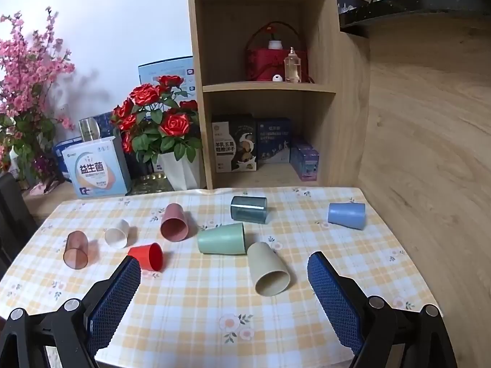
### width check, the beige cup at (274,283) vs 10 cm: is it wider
nope

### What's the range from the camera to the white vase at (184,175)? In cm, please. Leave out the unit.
74.4

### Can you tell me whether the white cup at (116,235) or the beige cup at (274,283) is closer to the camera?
beige cup

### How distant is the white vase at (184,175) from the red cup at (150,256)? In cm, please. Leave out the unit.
34.6

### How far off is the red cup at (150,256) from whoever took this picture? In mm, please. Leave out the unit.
469

